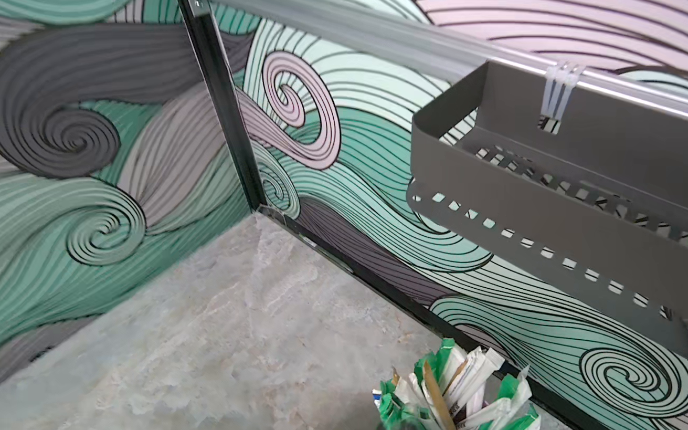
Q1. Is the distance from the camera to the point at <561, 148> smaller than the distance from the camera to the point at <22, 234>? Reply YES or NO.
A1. YES.

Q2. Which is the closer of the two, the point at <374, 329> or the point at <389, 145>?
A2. Should be the point at <389, 145>.

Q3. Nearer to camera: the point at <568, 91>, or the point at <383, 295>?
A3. The point at <568, 91> is nearer.

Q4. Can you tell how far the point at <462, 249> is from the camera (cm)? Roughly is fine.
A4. Around 48 centimeters.

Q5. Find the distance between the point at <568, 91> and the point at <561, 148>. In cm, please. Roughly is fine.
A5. Roughly 4 centimeters in a straight line.

